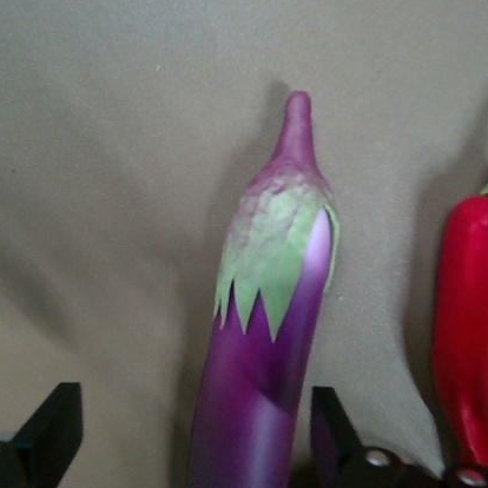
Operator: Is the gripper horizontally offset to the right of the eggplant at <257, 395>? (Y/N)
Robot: N
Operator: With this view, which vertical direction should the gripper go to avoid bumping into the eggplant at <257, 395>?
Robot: down
